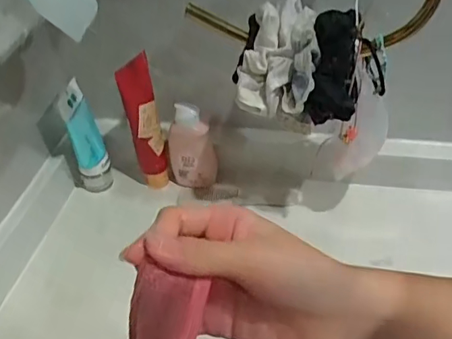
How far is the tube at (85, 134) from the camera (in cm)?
59.8
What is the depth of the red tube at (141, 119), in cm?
58.1
